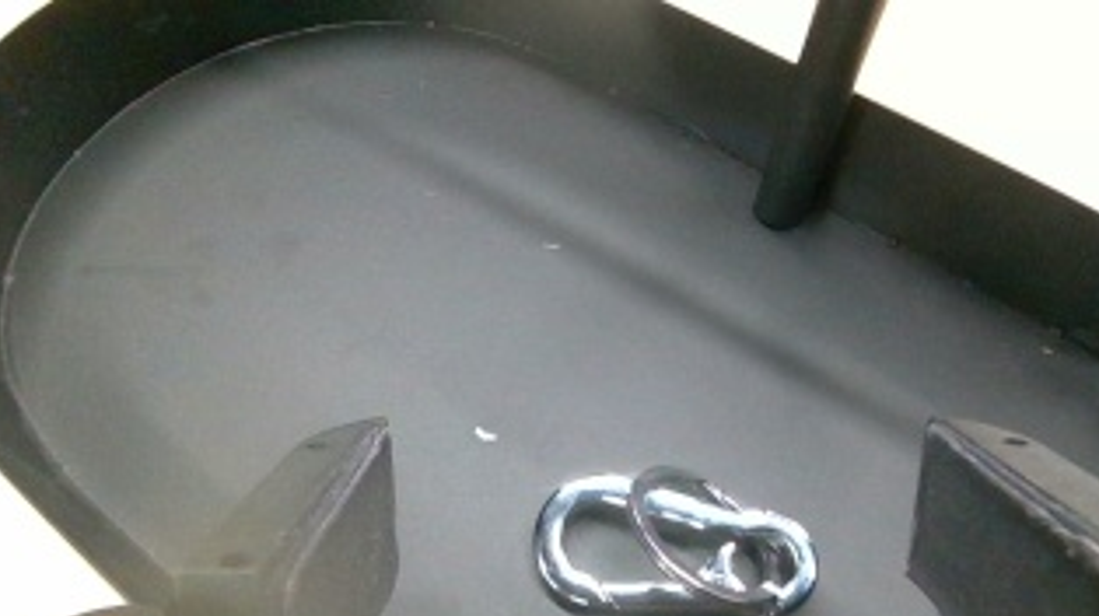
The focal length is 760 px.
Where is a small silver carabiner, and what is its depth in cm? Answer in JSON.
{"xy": [666, 498], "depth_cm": 14.2}
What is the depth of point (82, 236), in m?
0.171
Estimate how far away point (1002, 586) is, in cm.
8.0
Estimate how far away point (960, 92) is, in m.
0.205
